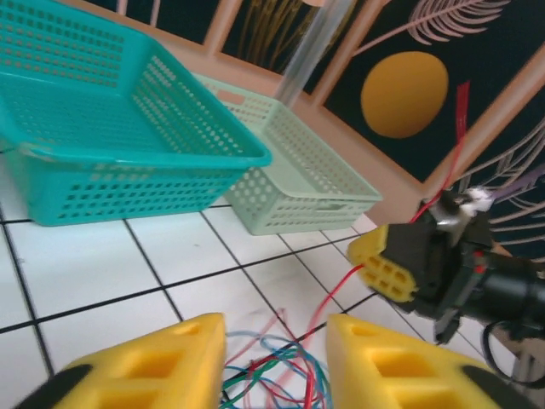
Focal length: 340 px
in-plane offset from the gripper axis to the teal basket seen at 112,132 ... Left 0.221 m, down 0.041 m.
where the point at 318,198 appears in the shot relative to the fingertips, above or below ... Above.
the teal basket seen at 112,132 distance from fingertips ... 0.448 m.
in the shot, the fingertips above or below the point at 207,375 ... Above.
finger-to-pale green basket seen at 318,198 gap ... 0.346 m.
